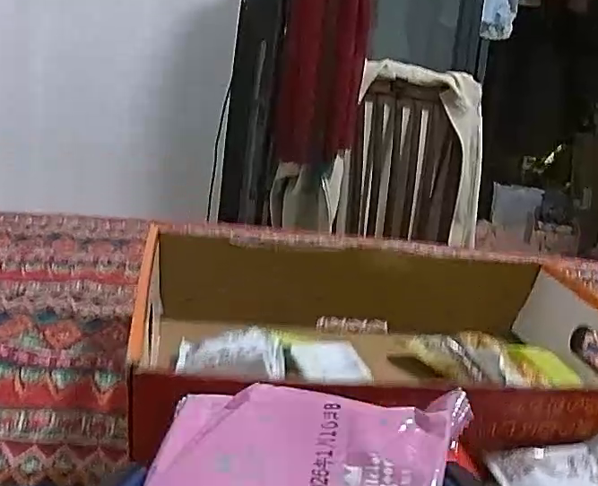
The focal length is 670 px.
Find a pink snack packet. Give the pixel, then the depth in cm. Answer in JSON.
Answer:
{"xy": [301, 420], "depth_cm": 14.7}

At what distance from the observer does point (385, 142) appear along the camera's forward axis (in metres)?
1.782

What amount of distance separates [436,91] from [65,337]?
1516mm

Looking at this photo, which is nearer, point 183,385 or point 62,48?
point 183,385

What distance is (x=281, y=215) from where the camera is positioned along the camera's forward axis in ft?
5.892

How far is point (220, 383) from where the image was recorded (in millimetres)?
281

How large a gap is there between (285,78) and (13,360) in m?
1.369

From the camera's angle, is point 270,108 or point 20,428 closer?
point 20,428

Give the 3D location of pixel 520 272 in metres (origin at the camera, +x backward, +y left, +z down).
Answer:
(-0.541, -0.185, 0.022)

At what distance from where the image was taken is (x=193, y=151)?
2.015 metres

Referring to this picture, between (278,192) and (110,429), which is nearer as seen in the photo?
(110,429)

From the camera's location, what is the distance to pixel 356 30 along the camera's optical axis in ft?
5.229

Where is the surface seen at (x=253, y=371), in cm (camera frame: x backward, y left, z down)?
(-38.3, 2.7, 7.4)

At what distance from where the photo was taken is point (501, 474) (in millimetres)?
293

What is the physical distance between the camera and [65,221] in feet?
2.409

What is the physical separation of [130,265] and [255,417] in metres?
0.489

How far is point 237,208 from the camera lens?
2.000 m

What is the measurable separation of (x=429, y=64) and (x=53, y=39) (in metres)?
1.202

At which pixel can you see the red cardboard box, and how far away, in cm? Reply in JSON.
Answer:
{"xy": [541, 416], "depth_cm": 31.2}
